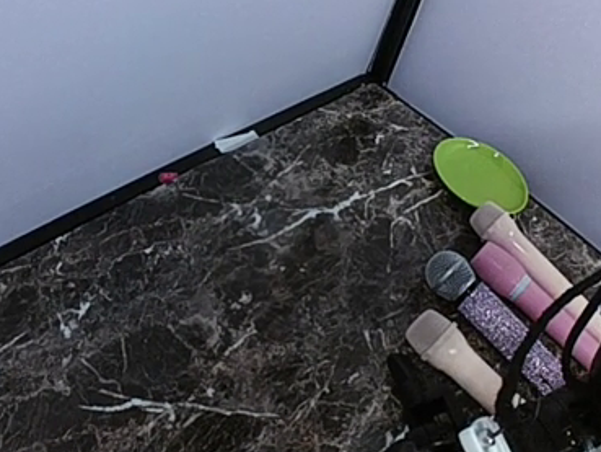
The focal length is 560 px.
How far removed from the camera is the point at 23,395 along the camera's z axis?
1.380ft

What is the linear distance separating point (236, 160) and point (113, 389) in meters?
0.329

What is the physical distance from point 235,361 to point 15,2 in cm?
36.1

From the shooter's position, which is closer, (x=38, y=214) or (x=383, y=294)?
(x=38, y=214)

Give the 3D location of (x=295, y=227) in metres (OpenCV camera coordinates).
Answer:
(-0.006, 0.002, 0.631)

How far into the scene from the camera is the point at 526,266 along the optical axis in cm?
63.0

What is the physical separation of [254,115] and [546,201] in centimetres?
48.5

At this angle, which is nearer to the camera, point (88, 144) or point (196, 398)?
point (196, 398)

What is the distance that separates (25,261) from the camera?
50.6 cm

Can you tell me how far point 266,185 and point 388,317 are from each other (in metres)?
0.214

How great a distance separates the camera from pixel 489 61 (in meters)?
0.809

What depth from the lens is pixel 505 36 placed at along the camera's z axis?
0.772 metres

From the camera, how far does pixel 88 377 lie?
452mm

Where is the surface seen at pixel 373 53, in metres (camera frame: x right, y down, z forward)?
(0.126, -0.288, 0.905)

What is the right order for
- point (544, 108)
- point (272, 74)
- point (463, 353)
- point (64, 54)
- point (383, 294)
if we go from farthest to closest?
point (544, 108) → point (272, 74) → point (383, 294) → point (463, 353) → point (64, 54)

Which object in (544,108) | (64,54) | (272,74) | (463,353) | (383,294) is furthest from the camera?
(544,108)

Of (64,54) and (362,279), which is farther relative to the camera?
(362,279)

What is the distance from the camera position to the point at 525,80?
78.3 centimetres

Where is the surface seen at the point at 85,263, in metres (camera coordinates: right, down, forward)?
(-0.212, 0.039, 0.525)

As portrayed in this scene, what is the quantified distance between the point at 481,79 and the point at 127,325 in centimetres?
64.7

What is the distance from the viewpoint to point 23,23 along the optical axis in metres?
0.384

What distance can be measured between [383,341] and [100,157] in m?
0.350

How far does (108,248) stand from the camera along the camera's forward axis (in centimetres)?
54.5
